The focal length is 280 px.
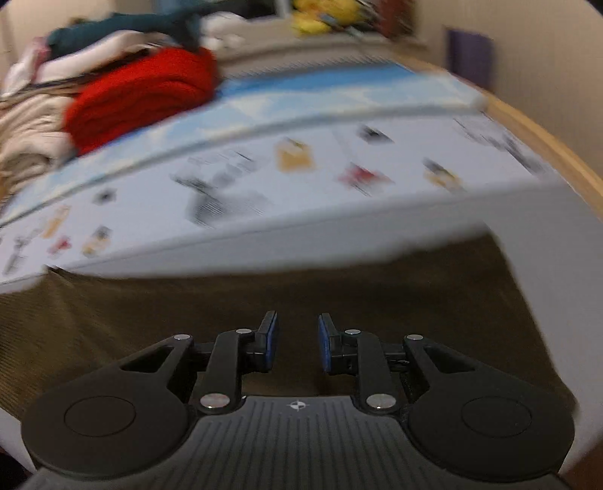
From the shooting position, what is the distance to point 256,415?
53 millimetres

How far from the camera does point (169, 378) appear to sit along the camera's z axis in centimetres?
6.3

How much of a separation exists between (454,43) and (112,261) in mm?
1397

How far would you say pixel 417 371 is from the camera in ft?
0.229

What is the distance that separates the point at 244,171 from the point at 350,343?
438mm

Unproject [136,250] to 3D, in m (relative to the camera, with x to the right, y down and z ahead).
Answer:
(-0.248, -0.005, 0.378)

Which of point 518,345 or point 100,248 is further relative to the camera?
point 100,248

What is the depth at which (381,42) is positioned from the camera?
1031mm

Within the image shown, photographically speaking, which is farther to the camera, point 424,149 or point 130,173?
point 130,173

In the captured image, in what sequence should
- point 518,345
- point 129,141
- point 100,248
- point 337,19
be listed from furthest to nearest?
point 337,19 > point 129,141 > point 100,248 > point 518,345

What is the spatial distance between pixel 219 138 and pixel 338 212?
1.327 feet

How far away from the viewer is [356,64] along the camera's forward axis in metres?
1.018

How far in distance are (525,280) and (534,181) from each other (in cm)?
24.9

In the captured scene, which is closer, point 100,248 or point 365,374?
point 365,374

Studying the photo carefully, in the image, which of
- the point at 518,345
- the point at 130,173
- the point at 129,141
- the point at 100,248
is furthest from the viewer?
the point at 129,141

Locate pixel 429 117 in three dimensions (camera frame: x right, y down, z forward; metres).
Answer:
(0.306, -0.322, 0.555)

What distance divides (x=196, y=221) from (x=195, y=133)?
37.8 cm

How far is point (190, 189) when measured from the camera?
0.470 meters

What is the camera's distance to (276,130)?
1.929 ft

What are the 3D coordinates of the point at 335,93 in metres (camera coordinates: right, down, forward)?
(0.105, -0.468, 0.718)

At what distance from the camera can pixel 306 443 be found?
0.146 feet

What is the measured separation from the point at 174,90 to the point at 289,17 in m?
1.506

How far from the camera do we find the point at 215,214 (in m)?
0.405
